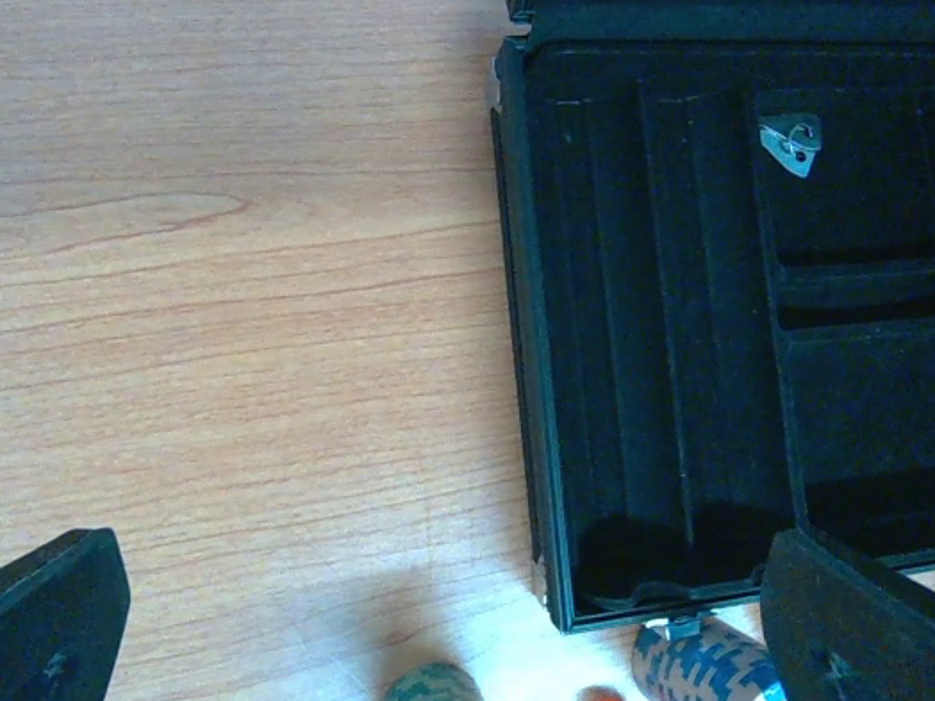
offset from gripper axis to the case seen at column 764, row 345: right: 121 millimetres and down: 47 millimetres
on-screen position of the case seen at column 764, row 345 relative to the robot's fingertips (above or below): above
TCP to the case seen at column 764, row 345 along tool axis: 163 millimetres
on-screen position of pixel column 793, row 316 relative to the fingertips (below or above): above
